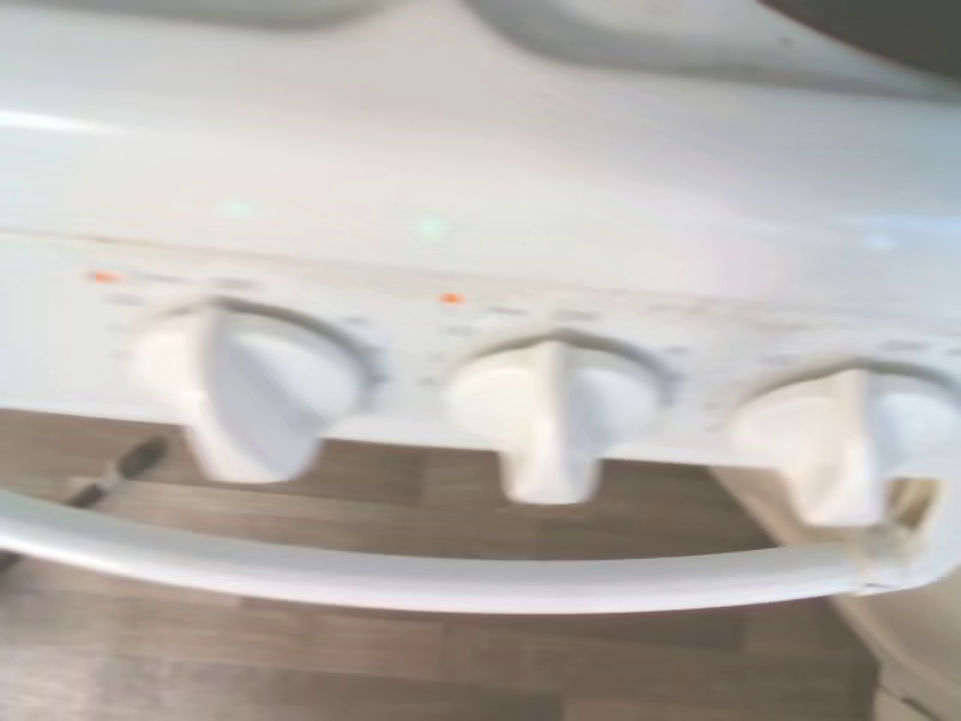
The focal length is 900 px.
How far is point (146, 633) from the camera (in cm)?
106.7
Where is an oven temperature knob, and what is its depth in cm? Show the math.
Location: (256, 383)
Endpoints: (185, 429), (317, 330)
Size in pixels = sqrt((317 - 185)^2 + (429 - 330)^2) = 165 px
Real size: about 3.4 cm
Distance from the camera = focal length * real size / size in pixels = 900 * 3.4 / 165 = 18.5 cm
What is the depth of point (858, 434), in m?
0.19
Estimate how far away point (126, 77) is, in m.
0.15
